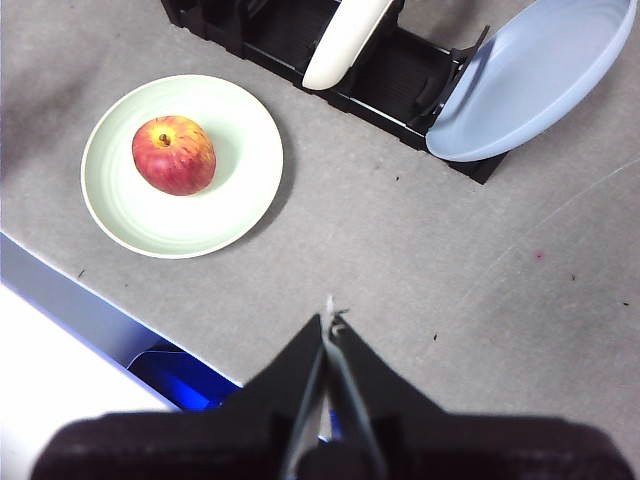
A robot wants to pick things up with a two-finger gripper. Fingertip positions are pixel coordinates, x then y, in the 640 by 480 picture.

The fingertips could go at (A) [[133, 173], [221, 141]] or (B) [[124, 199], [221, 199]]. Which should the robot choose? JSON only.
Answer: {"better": "A", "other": "slips"}

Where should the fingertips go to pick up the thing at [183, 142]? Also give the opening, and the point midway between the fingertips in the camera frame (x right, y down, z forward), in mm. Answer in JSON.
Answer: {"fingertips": [[136, 184], [218, 134]], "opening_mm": 90, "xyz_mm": [-143, -76, 431]}

